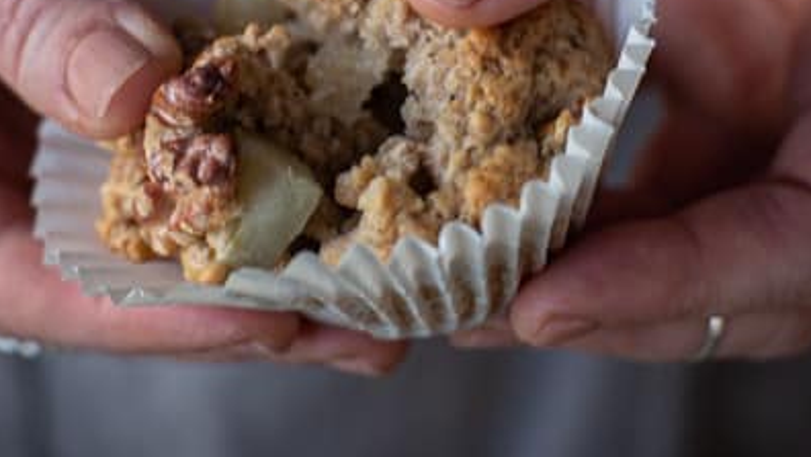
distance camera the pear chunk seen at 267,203 0.254 m, roughly.
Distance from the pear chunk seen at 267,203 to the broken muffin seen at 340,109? Looks like 0.021 m.
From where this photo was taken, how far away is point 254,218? About 0.253 m from the camera.
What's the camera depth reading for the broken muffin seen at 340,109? It's about 0.269 m away.
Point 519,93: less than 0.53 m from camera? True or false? true
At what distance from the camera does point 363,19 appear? Approximately 0.268 m.
